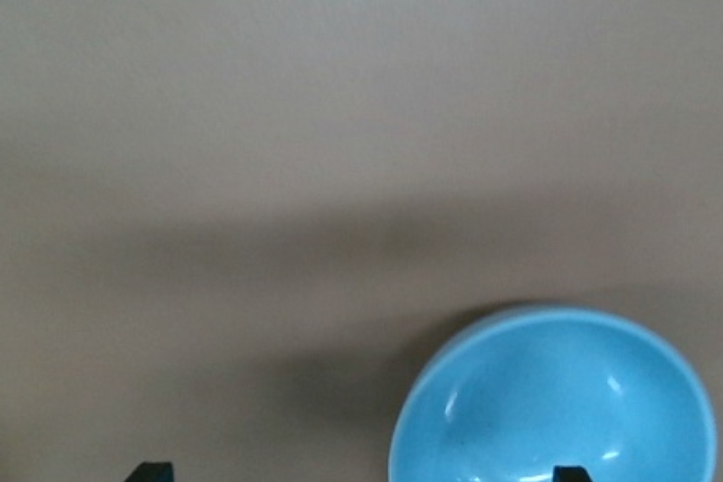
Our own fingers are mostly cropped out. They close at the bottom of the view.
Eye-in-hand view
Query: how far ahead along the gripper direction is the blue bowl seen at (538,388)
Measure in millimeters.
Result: approximately 130 mm
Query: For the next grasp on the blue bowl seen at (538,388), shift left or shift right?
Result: right
